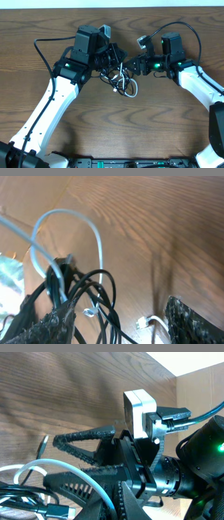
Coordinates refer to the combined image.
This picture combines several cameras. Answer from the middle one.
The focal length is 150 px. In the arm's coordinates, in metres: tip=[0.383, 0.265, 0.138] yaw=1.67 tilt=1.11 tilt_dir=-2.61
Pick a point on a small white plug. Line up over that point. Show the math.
Small white plug: at (141, 323)
Spot straight below the gripper: (190, 330)
Offset right in the image ~ -0.072 m
Offset up in the image ~ 0.014 m
Image right, in the arm's axes = (cos(yaw), sin(yaw)) = (cos(1.67), sin(1.67)) = (-0.099, 0.995)
Image up, in the arm's axes = (-sin(yaw), cos(yaw)) = (-0.995, -0.099)
Move = offset right * image right + offset up * image up = -0.072 * (-0.099, 0.995) + 0.014 * (-0.995, -0.099) = (-0.007, -0.073) m
Target = tip + move = (0.383, 0.265) + (-0.007, -0.073) = (0.376, 0.192) m
Length of the move = sqrt((-0.007)**2 + (-0.073)**2) = 0.073 m
Already lined up (within 0.02 m)? 0.073 >= 0.02, so no
